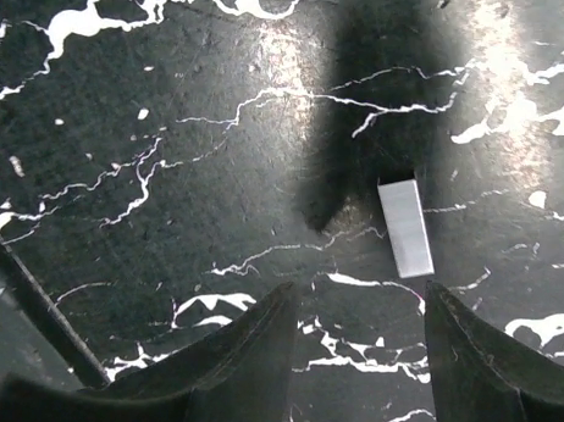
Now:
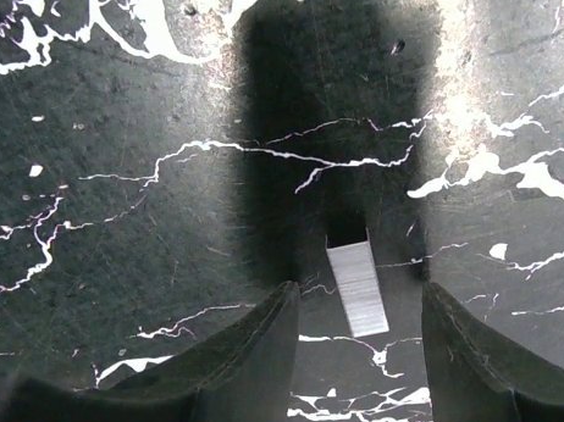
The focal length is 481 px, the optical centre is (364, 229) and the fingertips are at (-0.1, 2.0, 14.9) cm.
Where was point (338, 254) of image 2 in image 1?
[388, 192]
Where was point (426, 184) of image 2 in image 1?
[468, 130]
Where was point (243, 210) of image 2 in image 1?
[307, 152]
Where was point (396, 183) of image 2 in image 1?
[441, 129]
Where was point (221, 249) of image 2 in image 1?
[287, 189]
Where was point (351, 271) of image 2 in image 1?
[400, 211]
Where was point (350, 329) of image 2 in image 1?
[399, 273]
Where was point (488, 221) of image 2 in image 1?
[527, 168]
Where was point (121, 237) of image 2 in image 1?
[205, 175]
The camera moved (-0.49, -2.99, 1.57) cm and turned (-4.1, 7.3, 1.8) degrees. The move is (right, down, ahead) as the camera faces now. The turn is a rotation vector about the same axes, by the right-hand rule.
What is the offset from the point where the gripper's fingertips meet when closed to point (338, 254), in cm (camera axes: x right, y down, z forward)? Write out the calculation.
Match in image 1: (388, 192)
Lens distortion: small
Corrected for the turn = (388, 192) rotated by (4.1, -7.3, -1.8) degrees = (325, 157)
Disparity in y = 157 - 254 = -97 px
Pixels from centre = 157 - 229 = -72 px
Depth = (focal length * move down - pixels from centre * move ahead) / disparity = (481 * (-2.99) - (-72) * 1.57) / (-97) = (-1438.19 - (-113.04)) / (-97) = -1325.15 / (-97) = 13.7 cm
Right of the camera = (x - centre x) * depth / focal length = (338 - 364) * 13.7 / 481 = -0.7 cm
Down from the camera = (y - centre y) * depth / focal length = (254 - 229) * 13.7 / 481 = 0.7 cm
From the fingertips = (right, down, depth) - fingertips = (-0.7, 0.7, 13.7) - (-0.1, 2.0, 14.9) = (-0.6, -1.3, -1.2) cm
Would closing now pinch that exact spot? maybe
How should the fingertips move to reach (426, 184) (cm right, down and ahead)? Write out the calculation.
Match in image 1: (468, 130)
Lens distortion: small
Corrected for the turn = (468, 130) rotated by (4.1, -7.3, -1.8) degrees = (403, 93)
Disparity in y = 93 - 184 = -91 px
Pixels from centre = 93 - 229 = -136 px
Depth = (focal length * move down - pixels from centre * move ahead) / disparity = (481 * (-2.99) - (-136) * 1.57) / (-91) = (-1438.19 - (-213.52)) / (-91) = -1224.67 / (-91) = 13.5 cm
Right of the camera = (x - centre x) * depth / focal length = (426 - 364) * 13.5 / 481 = 1.7 cm
Down from the camera = (y - centre y) * depth / focal length = (184 - 229) * 13.5 / 481 = -1.3 cm
From the fingertips = (right, down, depth) - fingertips = (1.7, -1.3, 13.5) - (-0.1, 2.0, 14.9) = (1.8, -3.3, -1.4) cm
Would closing now pinch that exact spot? no
